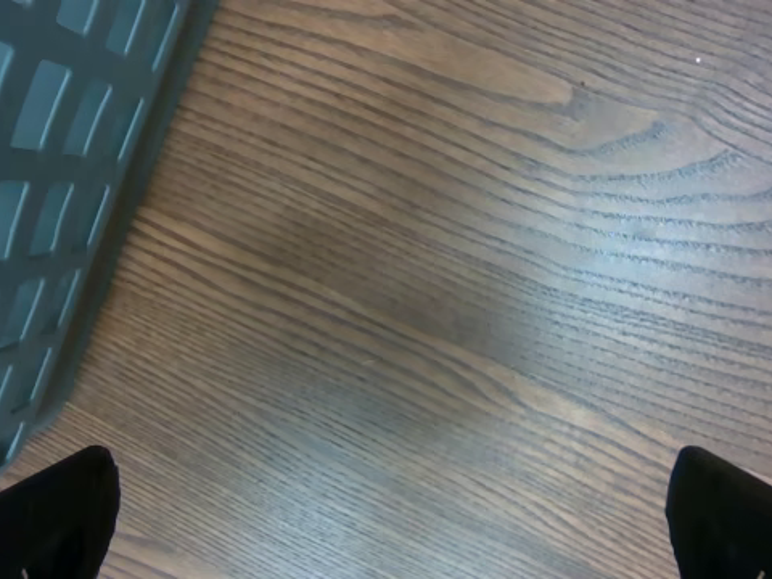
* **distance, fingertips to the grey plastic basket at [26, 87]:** 6 in
